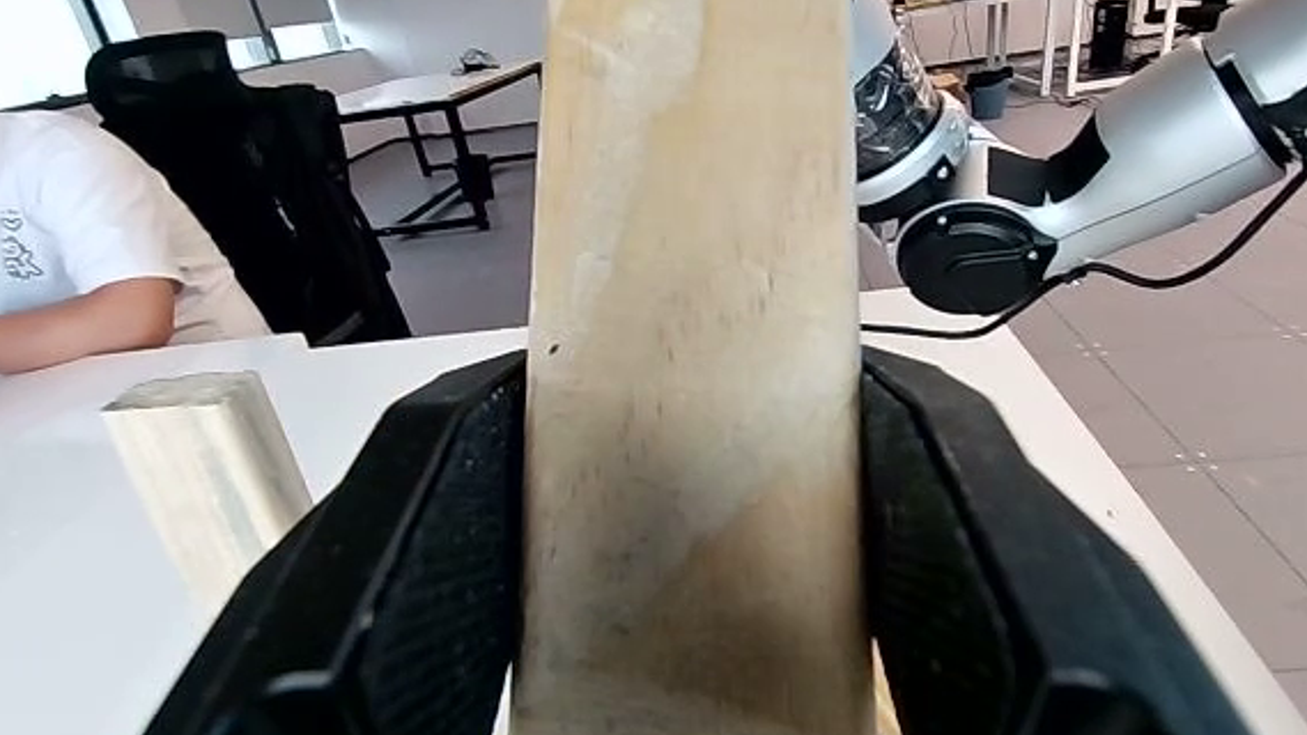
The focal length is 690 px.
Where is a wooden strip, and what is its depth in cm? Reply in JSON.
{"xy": [697, 651], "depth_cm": 7.4}
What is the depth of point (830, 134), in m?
0.082
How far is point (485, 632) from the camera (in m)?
0.070
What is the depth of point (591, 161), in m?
0.082
